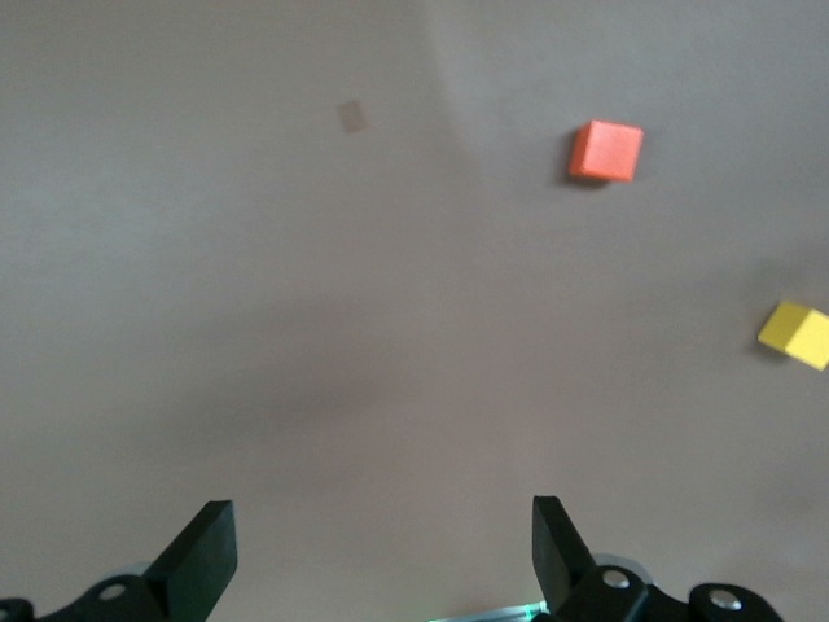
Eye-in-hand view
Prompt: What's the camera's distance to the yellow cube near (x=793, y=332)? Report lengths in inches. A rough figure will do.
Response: 21 inches

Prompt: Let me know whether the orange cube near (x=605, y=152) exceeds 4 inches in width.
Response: no

